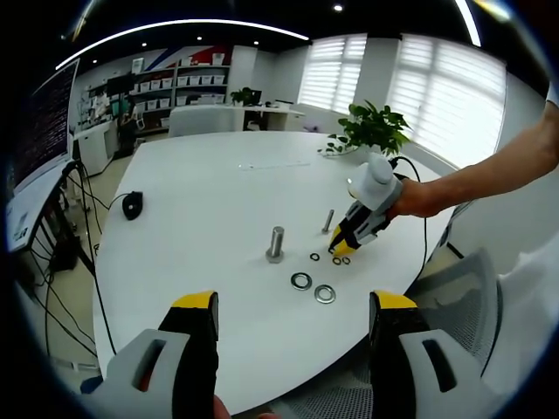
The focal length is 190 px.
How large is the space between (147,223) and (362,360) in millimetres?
489

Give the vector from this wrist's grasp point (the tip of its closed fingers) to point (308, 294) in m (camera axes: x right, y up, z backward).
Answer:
(0.028, -0.073, -0.164)

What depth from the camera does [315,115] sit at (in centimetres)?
354.9

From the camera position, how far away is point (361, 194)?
0.255 metres

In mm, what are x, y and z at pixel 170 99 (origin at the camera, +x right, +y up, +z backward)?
(-2898, 2803, -3170)

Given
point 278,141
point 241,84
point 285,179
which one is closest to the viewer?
point 285,179

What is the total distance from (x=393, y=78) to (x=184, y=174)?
10.330 feet

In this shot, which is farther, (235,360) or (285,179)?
(285,179)

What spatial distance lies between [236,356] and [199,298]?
0.161 metres

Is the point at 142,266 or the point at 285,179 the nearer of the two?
the point at 142,266

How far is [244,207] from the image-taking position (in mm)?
441

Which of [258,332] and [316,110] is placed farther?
[316,110]

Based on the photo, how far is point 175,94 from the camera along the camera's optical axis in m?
3.167

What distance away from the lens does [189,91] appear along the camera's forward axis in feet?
10.837

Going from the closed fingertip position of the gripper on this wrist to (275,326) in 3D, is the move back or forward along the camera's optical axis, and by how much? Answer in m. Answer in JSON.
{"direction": "forward", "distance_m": 0.111}

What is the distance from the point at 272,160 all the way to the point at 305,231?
0.434 m

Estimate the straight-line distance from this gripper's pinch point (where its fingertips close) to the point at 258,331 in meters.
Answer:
0.151

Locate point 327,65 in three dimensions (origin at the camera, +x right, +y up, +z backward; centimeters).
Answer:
(80.8, 317.4, -297.0)

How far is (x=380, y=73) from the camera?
211.1 centimetres

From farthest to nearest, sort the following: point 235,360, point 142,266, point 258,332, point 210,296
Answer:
1. point 142,266
2. point 258,332
3. point 235,360
4. point 210,296

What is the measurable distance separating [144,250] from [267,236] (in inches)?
10.19

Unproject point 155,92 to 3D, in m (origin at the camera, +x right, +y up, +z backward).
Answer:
(-3.243, 2.938, -2.827)

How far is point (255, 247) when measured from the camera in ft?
1.130

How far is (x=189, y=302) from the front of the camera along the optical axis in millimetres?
86

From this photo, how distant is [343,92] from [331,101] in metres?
0.370

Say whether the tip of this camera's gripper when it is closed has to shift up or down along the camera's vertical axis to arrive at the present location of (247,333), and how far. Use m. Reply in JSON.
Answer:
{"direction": "down", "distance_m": 0.105}

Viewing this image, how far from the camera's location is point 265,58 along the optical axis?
4.005 meters
